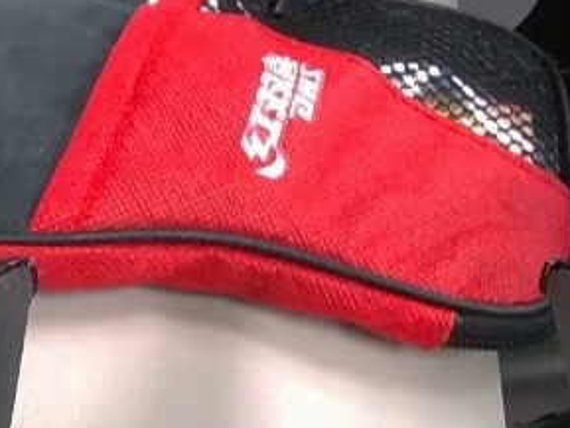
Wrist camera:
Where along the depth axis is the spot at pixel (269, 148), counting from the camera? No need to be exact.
19 cm
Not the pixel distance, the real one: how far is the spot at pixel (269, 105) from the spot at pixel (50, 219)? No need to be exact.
7 cm
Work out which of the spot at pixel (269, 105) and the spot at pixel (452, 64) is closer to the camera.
The spot at pixel (269, 105)
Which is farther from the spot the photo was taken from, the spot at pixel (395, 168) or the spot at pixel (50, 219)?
The spot at pixel (395, 168)
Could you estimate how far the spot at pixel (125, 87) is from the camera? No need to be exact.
19 cm
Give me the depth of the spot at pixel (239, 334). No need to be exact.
19 cm
